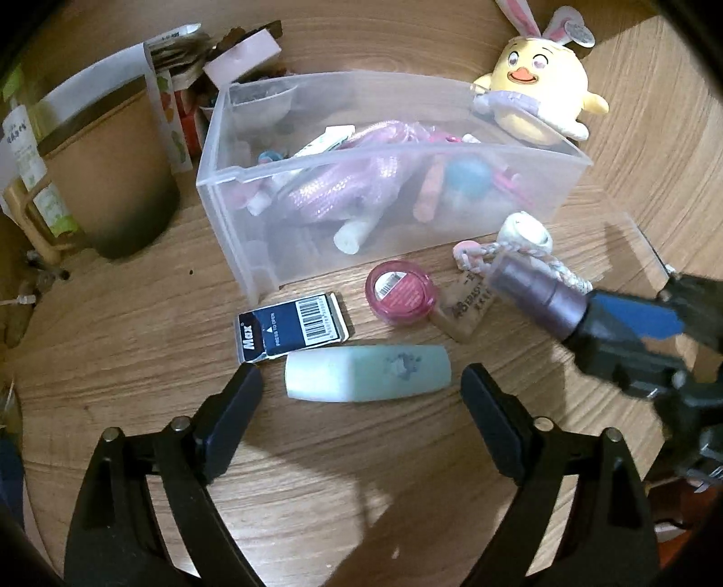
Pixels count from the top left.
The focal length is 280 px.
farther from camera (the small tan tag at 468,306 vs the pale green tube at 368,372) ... small tan tag
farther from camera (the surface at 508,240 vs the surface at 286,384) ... surface at 508,240
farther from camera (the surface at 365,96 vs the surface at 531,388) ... surface at 365,96
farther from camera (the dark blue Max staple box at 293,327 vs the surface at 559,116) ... surface at 559,116
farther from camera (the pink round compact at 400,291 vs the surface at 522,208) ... surface at 522,208
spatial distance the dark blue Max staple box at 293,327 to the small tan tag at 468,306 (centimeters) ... 8.8
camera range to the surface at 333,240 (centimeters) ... 13.0
